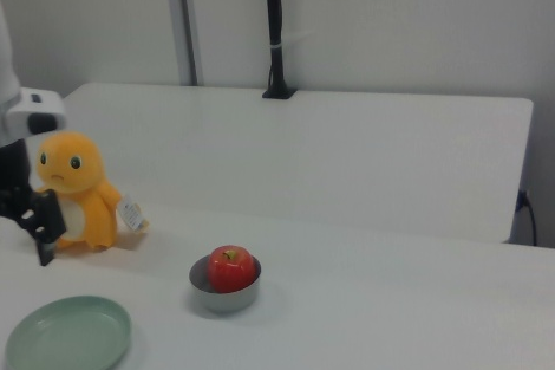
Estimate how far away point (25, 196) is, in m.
0.825
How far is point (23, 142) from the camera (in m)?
0.808
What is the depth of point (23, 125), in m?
0.775
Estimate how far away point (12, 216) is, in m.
0.841
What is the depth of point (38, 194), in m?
0.823
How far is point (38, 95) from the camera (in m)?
0.804
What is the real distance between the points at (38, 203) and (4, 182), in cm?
4.4
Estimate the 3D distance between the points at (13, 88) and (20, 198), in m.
0.129
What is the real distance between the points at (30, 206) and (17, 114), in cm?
12.7
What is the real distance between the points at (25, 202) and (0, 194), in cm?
3.5
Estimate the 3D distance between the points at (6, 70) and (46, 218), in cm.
17.0
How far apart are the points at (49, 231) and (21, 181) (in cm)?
6.4
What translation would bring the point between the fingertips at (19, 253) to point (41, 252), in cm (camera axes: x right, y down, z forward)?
3.6, -0.2, -4.1
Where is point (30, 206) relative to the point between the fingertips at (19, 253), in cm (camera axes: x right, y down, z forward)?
2.5, -5.7, -5.5
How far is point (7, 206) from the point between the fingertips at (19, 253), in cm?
9.2
